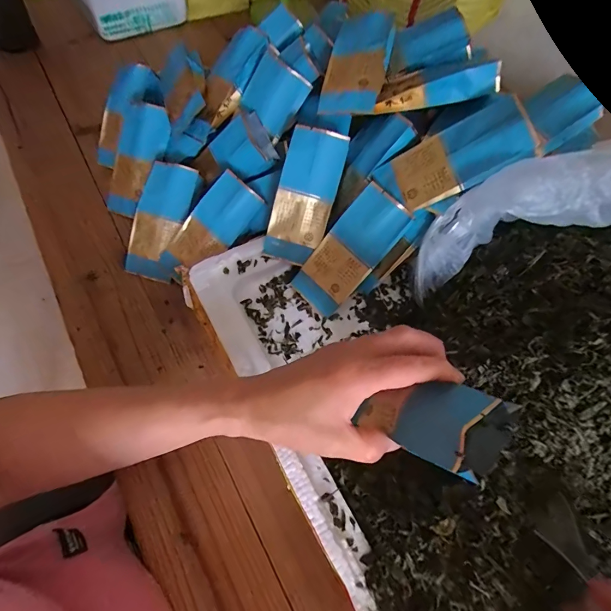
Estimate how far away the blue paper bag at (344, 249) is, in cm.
36.3
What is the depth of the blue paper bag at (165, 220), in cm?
40.3
